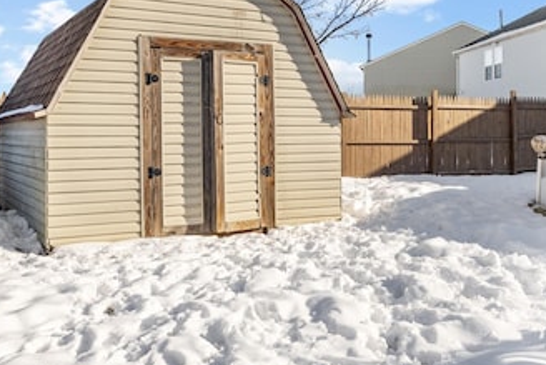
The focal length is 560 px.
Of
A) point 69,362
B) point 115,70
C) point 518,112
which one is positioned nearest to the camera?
point 69,362

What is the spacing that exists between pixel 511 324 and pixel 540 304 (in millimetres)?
528

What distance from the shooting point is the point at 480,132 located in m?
14.3

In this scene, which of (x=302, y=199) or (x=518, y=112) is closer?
(x=302, y=199)

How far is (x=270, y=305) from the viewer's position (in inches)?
187

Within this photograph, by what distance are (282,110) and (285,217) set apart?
1578 millimetres

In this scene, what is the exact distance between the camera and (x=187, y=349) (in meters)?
4.00

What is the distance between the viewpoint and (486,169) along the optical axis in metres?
14.4

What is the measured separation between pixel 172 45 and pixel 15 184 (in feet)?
12.9

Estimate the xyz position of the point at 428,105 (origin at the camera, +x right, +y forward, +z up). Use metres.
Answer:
(3.94, 13.79, 1.94)

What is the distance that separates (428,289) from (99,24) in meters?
5.20

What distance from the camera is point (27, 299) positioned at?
5.27m

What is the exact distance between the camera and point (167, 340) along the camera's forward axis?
417 centimetres

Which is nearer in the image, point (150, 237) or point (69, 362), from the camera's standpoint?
point (69, 362)

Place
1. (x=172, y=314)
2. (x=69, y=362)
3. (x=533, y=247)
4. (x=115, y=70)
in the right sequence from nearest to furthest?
1. (x=69, y=362)
2. (x=172, y=314)
3. (x=533, y=247)
4. (x=115, y=70)

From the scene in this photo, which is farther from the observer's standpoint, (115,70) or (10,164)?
(10,164)

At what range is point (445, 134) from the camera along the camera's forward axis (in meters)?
13.9

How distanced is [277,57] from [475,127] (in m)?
8.04

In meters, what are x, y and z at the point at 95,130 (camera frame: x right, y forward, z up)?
(-2.25, 7.41, 0.68)

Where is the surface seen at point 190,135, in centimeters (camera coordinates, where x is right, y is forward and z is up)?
(-111, 782, 65)

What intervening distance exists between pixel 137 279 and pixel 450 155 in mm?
10276

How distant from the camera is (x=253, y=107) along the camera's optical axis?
8040 millimetres

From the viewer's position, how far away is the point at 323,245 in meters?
6.93
